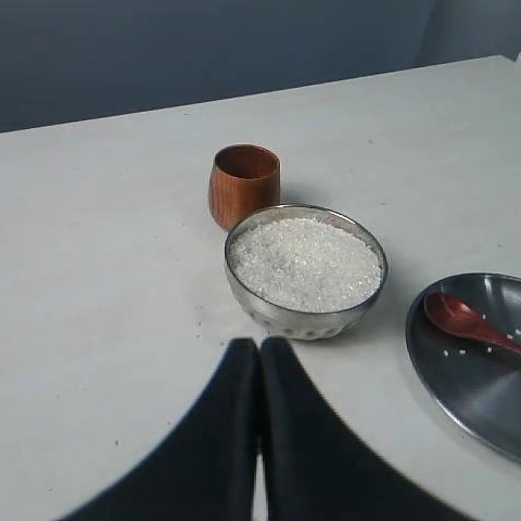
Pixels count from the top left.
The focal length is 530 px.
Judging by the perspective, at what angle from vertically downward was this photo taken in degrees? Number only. 48
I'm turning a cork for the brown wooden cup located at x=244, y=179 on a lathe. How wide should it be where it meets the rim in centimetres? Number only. 6.4
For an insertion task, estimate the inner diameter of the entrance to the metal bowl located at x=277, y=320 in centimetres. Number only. 13.6
